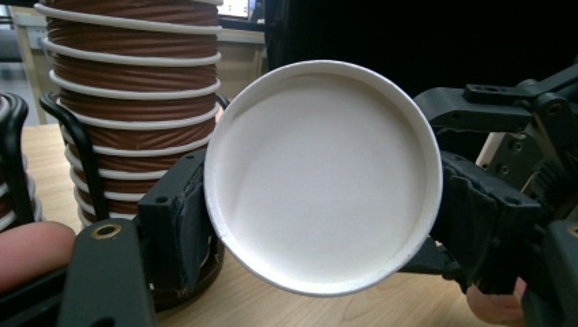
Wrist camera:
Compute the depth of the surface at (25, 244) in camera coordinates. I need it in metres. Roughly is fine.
Approximately 0.07 m
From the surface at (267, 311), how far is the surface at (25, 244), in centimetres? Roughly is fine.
Approximately 17 cm
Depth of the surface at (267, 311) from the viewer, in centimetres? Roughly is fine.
Approximately 20 cm
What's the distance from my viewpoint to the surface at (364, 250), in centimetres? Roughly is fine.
Approximately 9 cm
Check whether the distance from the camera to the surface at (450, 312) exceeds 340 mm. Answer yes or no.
No
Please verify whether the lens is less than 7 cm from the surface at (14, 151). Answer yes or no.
No
